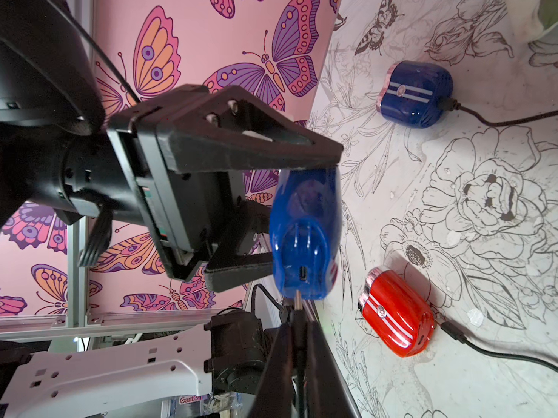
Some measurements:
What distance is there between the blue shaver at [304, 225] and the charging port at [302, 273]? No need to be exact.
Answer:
about 2 cm
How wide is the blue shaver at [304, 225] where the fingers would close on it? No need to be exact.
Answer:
about 3 cm
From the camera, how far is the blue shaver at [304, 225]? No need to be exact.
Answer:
about 10 cm
